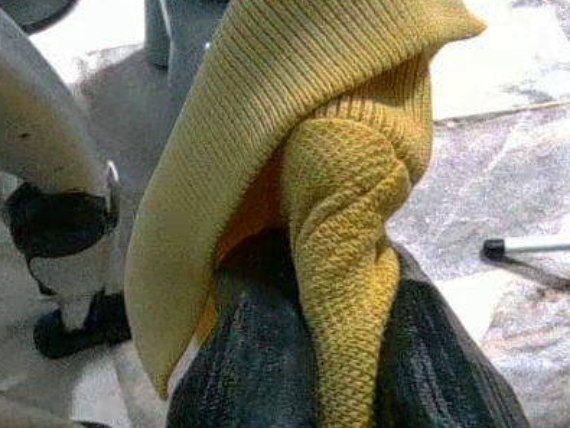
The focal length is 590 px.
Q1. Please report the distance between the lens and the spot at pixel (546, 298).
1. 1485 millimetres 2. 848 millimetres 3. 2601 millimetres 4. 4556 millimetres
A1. 2.

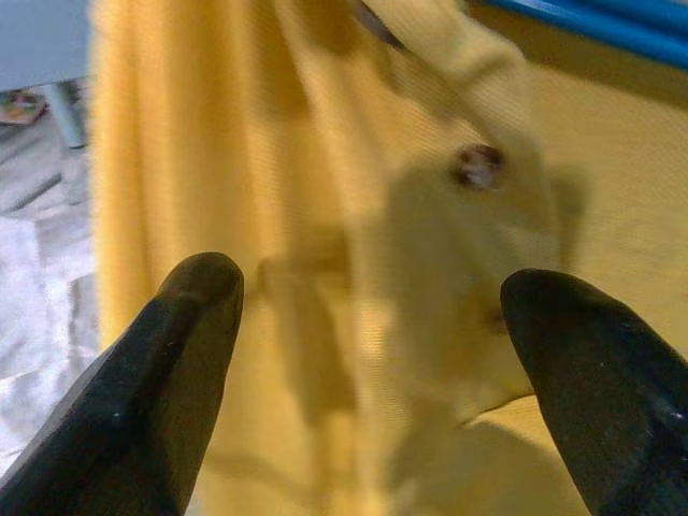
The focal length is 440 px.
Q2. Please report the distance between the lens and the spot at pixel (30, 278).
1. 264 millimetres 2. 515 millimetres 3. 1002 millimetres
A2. 3.

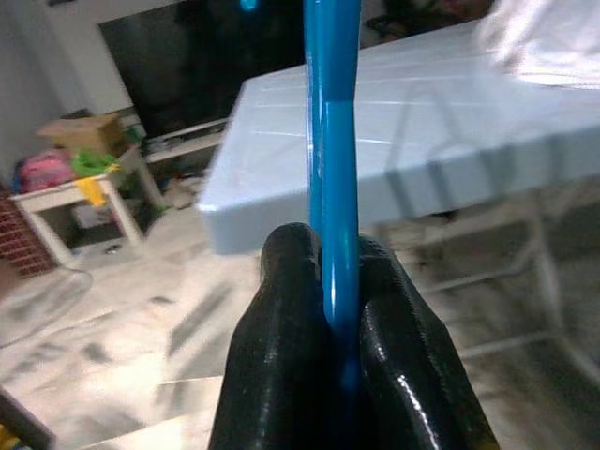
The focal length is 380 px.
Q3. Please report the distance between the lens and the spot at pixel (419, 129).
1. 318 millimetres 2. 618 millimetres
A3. 1.

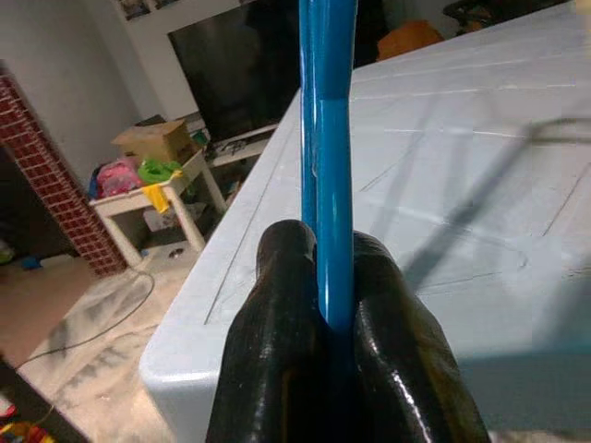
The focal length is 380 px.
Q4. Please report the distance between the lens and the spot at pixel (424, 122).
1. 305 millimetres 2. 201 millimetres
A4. 1.

